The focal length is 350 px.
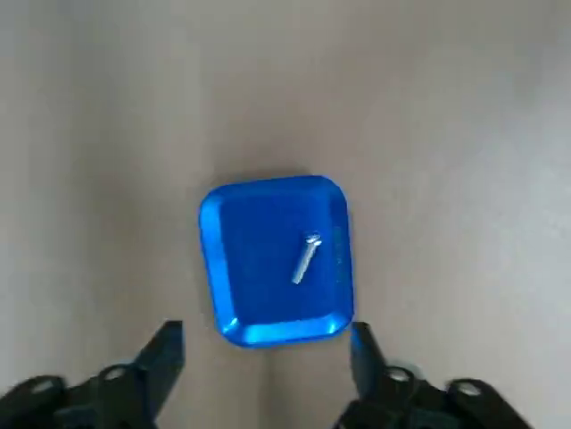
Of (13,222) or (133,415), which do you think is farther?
(13,222)

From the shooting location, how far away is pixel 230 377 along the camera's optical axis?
0.828ft

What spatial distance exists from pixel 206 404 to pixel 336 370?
102 millimetres

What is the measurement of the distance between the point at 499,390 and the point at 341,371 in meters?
0.116

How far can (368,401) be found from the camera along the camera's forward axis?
8.3 cm

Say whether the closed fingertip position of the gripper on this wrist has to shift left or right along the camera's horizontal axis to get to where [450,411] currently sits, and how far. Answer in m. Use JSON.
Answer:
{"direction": "right", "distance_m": 0.053}

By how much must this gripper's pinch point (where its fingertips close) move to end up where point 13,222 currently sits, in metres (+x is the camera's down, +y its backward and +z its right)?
(-0.049, -0.066, -0.169)

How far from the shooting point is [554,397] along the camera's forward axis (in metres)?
0.252

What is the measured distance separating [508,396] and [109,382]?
0.274 meters

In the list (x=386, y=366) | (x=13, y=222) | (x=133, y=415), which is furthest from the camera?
(x=13, y=222)

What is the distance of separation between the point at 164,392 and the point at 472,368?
8.58 inches

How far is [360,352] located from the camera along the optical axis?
125 mm

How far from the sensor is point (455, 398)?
0.311 feet

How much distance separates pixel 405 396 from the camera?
9.1 centimetres

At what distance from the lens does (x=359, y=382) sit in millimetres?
128

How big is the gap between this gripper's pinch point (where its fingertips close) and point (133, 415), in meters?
0.084

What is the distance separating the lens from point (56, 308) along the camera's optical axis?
23.8 centimetres

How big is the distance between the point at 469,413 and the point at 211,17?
211 millimetres

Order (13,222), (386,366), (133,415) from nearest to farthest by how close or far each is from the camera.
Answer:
(133,415) < (386,366) < (13,222)

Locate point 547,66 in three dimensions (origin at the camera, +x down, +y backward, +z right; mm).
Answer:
(-87, -195, 148)

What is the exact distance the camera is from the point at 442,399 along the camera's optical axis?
0.321 feet

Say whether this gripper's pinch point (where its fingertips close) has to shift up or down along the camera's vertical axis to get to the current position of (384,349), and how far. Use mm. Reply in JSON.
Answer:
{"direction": "down", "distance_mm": 39}

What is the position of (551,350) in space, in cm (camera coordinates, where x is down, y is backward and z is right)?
(9.3, -24.2, 18.7)

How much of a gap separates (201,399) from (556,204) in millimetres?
277

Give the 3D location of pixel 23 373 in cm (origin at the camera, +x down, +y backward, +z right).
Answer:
(11.2, -25.0, -19.2)

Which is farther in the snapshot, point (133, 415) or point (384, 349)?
point (384, 349)
